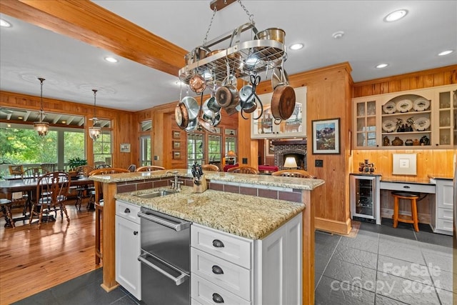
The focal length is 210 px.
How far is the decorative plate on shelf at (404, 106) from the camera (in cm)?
380.5
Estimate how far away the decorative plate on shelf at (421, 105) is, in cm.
369.5
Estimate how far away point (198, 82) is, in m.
1.965
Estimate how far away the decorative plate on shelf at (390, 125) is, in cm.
397.9
